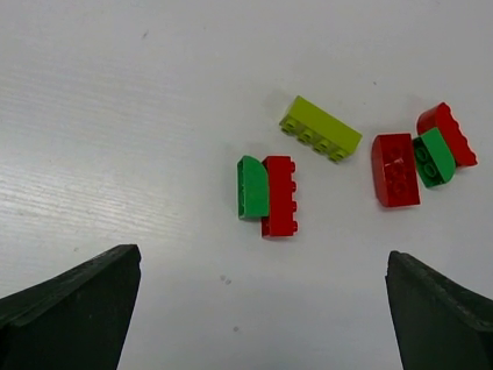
Using only one horizontal arrow key, which one, left or right, walks a crosshair from the yellow-green lego seen at (306,122) onto the green lego seen at (435,161)?
Right
Splitting the image with a vertical line between the green lego seen at (435,161) and the yellow-green lego seen at (306,122), is the green lego seen at (435,161) in the left or right part?
Right
